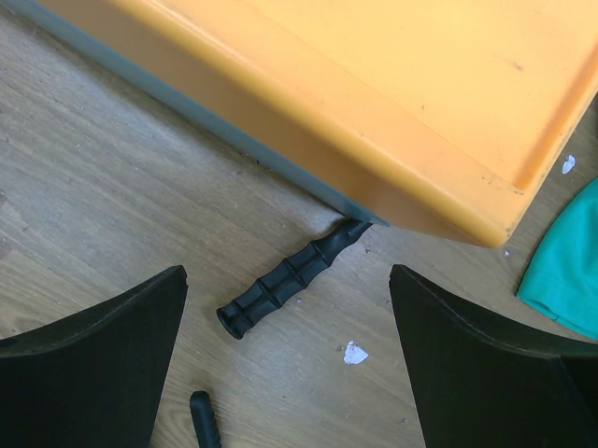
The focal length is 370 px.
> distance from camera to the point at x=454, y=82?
about 8.7cm
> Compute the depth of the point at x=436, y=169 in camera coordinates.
about 8.6cm
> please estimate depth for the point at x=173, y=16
about 7.8cm
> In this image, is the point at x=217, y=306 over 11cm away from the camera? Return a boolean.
true
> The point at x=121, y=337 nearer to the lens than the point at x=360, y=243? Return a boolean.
true
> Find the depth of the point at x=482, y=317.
about 8.8cm
